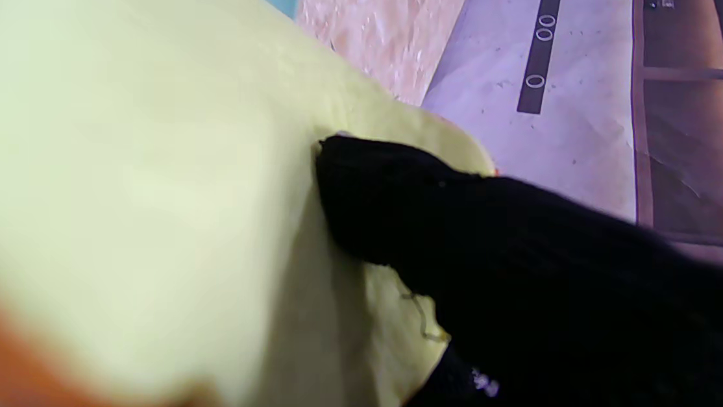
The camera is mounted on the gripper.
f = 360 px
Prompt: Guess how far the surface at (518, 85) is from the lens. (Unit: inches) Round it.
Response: I'd say 23 inches.

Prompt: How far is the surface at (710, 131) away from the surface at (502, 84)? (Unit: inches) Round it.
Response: That's roughly 11 inches.

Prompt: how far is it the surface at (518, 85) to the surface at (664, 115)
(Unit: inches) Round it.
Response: 8 inches or so.

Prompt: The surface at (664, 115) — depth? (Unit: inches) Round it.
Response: Around 19 inches.

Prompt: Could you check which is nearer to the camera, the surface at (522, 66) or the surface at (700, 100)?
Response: Pretty sure it's the surface at (700, 100).

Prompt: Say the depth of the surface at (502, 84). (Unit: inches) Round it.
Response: It's 24 inches away.

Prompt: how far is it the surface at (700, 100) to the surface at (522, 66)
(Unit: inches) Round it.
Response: 10 inches

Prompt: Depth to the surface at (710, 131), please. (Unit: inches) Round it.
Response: 18 inches, roughly.

